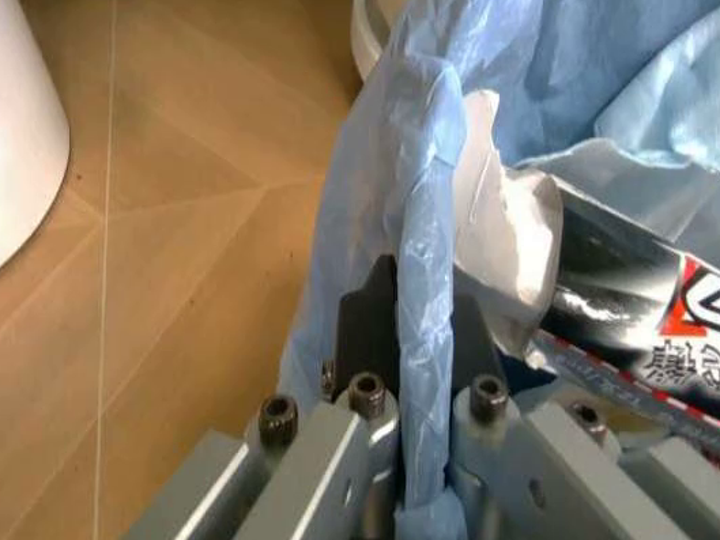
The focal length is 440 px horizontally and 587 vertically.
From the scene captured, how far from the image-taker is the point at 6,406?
446mm

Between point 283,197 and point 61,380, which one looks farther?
point 283,197

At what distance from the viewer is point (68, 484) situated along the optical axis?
0.420 metres

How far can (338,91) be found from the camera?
0.691m

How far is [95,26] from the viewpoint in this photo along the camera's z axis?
2.306ft

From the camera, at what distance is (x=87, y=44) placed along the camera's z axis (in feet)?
2.247

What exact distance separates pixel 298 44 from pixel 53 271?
436 mm

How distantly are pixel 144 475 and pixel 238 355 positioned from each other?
12.6cm

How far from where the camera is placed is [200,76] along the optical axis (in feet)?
2.224

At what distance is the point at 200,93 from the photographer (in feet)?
2.174

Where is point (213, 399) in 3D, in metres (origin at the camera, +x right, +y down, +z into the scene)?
(-0.156, 0.103, 0.468)

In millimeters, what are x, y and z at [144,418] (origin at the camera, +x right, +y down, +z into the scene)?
(-221, 114, 453)

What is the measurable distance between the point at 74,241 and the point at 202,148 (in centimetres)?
18.0

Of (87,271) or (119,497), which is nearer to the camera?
(119,497)

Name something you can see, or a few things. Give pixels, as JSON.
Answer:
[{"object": "blue bag", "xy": [423, 293]}]

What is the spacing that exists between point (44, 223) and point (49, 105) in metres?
0.108

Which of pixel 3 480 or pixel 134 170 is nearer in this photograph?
pixel 3 480

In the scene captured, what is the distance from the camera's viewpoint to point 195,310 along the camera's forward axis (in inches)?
20.08
